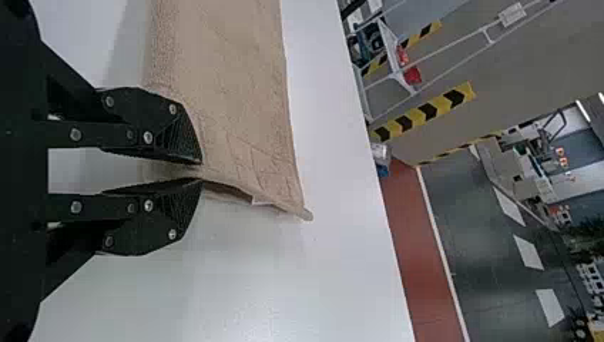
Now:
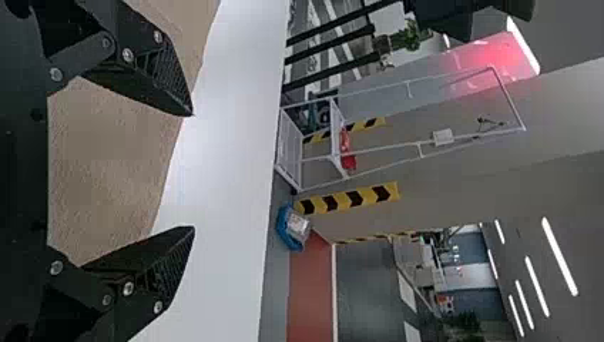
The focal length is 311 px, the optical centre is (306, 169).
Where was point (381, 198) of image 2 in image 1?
[455, 103]
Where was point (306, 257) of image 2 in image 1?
[394, 181]
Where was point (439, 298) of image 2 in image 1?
[550, 209]
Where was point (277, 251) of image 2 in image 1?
hidden
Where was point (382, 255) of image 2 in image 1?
[472, 173]
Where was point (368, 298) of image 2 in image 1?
[467, 215]
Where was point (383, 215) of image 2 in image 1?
[464, 119]
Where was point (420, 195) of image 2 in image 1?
[499, 86]
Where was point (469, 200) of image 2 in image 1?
[559, 74]
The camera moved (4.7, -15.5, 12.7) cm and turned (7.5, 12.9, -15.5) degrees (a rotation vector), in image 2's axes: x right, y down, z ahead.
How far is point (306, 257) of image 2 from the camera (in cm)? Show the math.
Same point in image 1: (394, 181)
Lens distortion: small
With the camera's turn undone = (394, 181) rotated by (-7.5, -12.9, 15.5) degrees = (312, 234)
Disparity in y = 234 − 257 = -23 px
Pixels from centre = 234 − 169 = 65 px
Depth = (focal length × move down − pixels from centre × move ahead) ÷ disparity = (311 × (-15.5) − 65 × 12.7) ÷ (-23) = (-4820.5 − 825.5) ÷ (-23) = -5646 ÷ (-23) = 245.5 cm
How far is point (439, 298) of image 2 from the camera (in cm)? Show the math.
Same point in image 1: (550, 209)
Lens distortion: small
With the camera's turn undone = (550, 209) rotated by (-7.5, -12.9, 15.5) degrees = (437, 293)
Disparity in y = 293 − 298 = -5 px, too small to triangulate
Estimated depth ≈ 1246.4 cm
